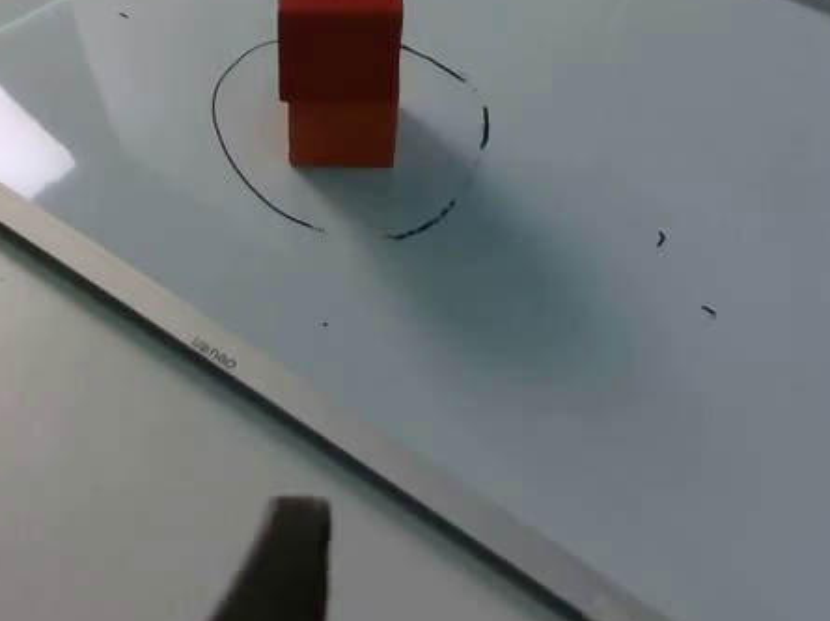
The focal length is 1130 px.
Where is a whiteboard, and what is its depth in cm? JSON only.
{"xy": [614, 299], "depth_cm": 48.0}
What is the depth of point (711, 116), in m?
0.557
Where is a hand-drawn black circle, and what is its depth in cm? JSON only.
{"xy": [456, 75], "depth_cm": 57.1}
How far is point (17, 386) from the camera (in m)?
0.455
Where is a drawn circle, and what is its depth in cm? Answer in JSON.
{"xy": [398, 204], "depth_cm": 51.3}
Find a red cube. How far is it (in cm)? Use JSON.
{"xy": [340, 23], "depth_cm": 45.0}
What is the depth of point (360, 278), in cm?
48.6
